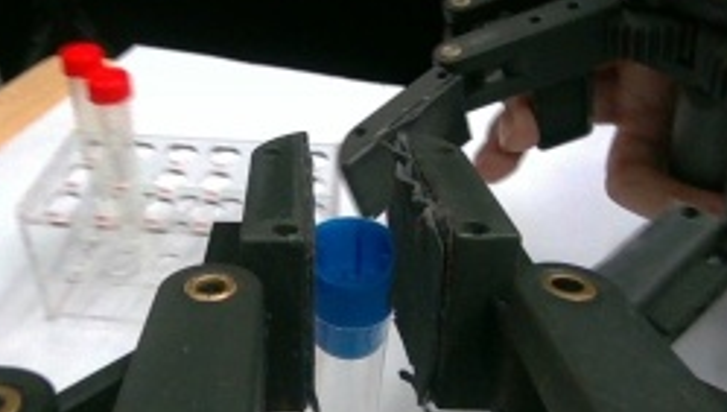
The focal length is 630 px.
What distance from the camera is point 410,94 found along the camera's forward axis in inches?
6.78

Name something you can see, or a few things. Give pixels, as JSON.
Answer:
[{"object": "clear test tube", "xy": [345, 401]}]

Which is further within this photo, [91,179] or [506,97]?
[91,179]

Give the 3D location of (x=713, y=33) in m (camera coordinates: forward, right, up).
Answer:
(0.166, 0.087, 0.043)

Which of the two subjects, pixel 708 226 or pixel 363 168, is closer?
pixel 708 226

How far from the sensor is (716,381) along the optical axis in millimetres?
336

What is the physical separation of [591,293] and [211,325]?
4.1 cm

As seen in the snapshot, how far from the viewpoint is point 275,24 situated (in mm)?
1158

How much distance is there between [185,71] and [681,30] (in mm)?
469

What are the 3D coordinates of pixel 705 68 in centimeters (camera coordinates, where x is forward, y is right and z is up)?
(17.2, 8.7, 3.6)

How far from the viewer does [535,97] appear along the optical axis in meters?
0.19

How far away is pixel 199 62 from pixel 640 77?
454 mm

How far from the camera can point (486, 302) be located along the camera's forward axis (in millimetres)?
77

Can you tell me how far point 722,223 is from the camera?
12.9 cm

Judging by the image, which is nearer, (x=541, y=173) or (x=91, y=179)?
(x=91, y=179)

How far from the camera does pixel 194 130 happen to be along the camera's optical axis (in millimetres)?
486

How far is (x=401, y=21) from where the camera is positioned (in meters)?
1.03

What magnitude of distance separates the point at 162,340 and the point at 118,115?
0.840 ft
